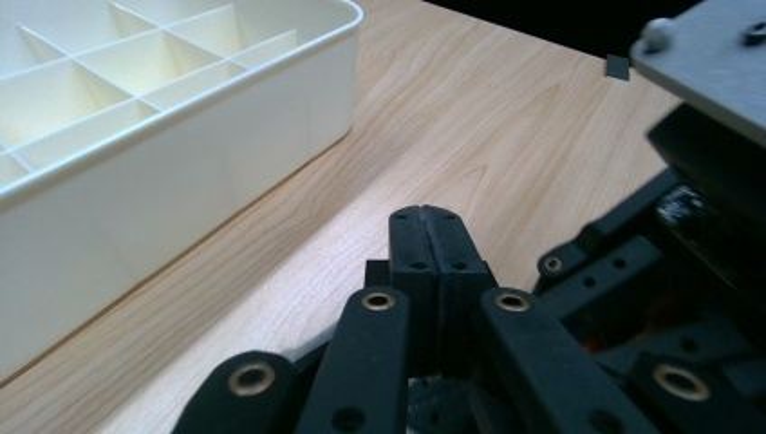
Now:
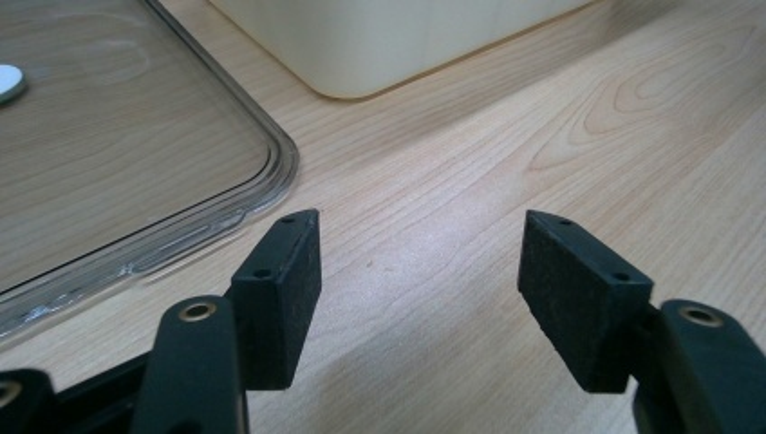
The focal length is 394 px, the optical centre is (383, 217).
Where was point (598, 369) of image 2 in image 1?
on the gripper
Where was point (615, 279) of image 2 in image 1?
on the gripper
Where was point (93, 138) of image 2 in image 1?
out of view
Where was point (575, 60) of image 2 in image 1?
[265, 276]
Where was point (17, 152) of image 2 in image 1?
out of view
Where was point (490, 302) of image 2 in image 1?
out of view
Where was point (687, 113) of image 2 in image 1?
hidden
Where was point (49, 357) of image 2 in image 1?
out of view
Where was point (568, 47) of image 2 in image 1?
[264, 249]
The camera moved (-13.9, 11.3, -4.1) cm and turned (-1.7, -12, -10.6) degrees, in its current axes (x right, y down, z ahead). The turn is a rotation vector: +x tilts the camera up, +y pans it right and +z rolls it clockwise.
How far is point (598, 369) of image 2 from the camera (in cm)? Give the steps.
Same point in image 1: it moves with the camera, so can't triangulate
Estimated depth ≈ 7.2 cm
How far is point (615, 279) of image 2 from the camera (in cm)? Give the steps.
Same point in image 1: it moves with the camera, so can't triangulate
Estimated depth ≈ 6.9 cm
